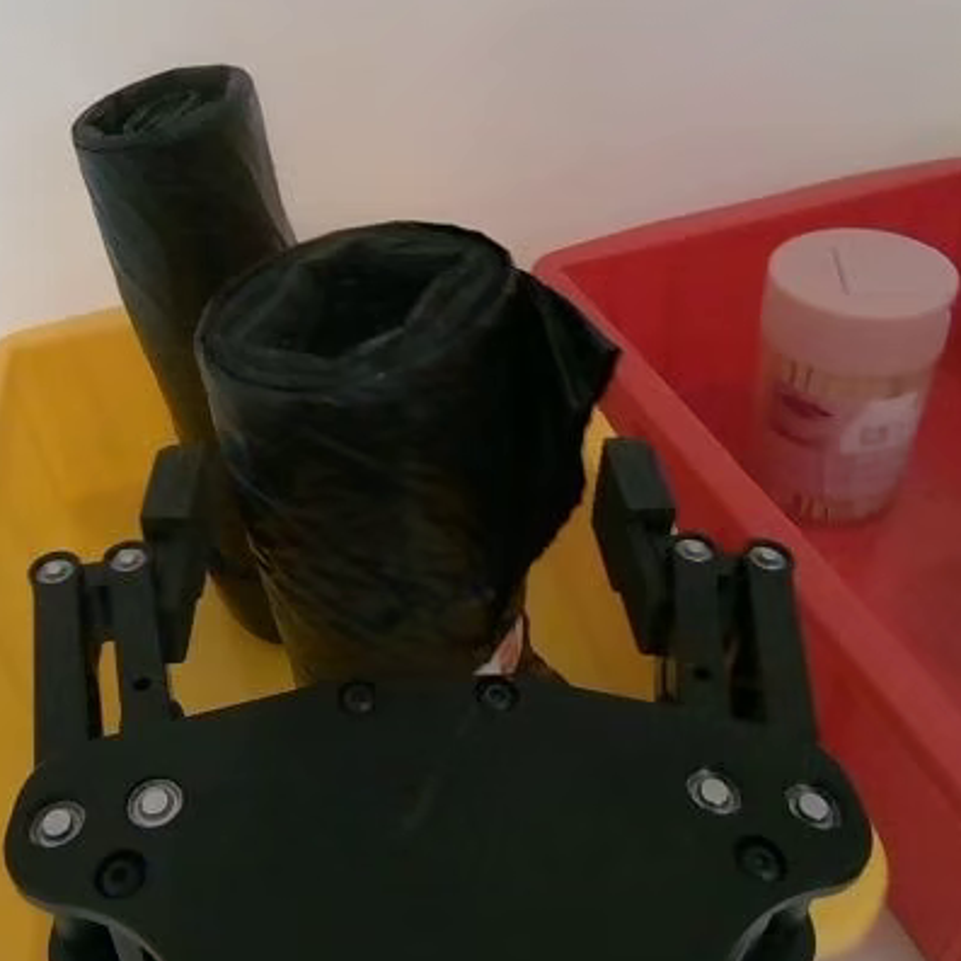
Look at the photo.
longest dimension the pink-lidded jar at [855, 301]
0.092 m.
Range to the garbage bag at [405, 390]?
0.117 m.
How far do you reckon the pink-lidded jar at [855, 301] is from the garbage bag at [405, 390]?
0.199 m.
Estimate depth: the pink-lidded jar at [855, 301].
0.266 m.
